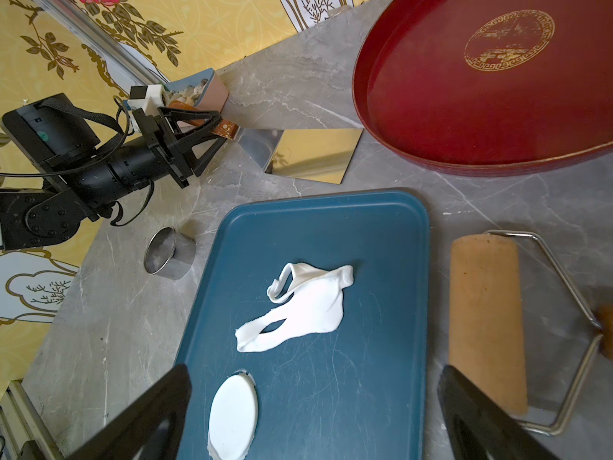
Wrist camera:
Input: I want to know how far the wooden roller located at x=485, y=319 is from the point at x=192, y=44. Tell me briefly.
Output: Approximately 29.1 inches.
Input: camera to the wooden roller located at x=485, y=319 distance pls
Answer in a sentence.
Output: The camera is 6.0 inches from the wooden roller located at x=485, y=319.
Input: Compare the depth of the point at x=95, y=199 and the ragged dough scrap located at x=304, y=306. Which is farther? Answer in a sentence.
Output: That would be the point at x=95, y=199.
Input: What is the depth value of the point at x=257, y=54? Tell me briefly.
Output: 21.0 inches or so.
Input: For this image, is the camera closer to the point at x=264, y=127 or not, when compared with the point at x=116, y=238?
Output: yep
